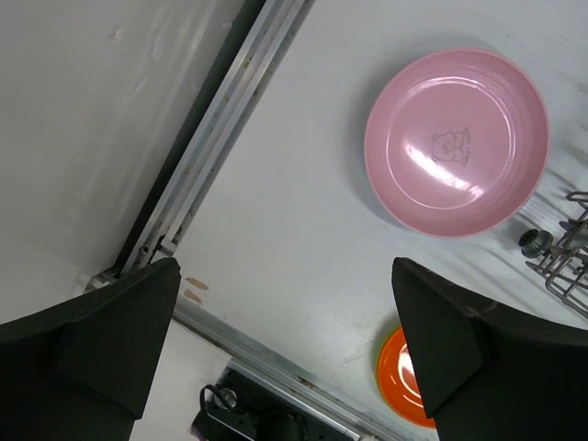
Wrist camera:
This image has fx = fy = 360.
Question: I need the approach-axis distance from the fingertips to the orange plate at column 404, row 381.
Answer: 4.8 cm.

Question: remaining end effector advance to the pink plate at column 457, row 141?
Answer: 25.2 cm.

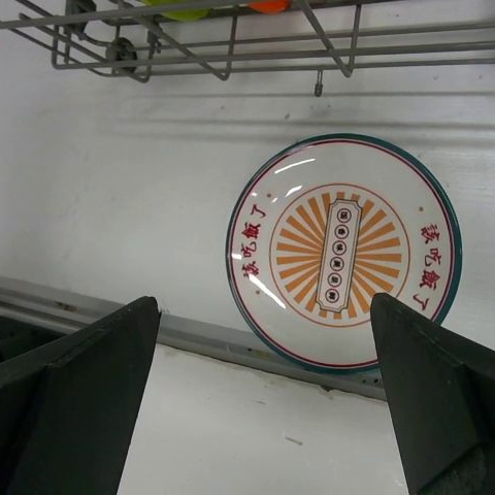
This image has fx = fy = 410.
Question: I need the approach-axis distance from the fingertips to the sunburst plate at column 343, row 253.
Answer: 13.9 cm.

